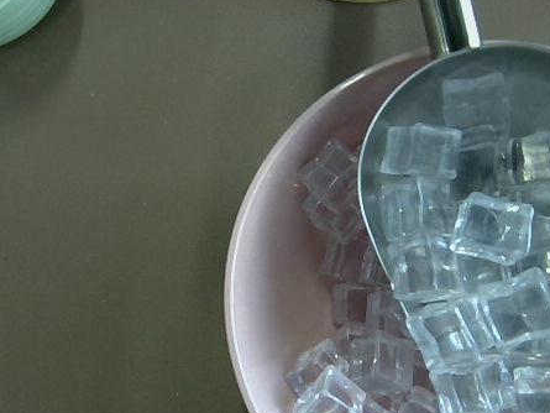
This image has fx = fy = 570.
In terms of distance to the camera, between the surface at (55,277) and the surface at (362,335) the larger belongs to the surface at (55,277).
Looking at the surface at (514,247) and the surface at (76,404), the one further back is the surface at (76,404).
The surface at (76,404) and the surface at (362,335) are 16.6 centimeters apart.
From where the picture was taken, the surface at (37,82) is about 36.2 centimeters away.
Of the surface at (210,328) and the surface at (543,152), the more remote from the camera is the surface at (210,328).
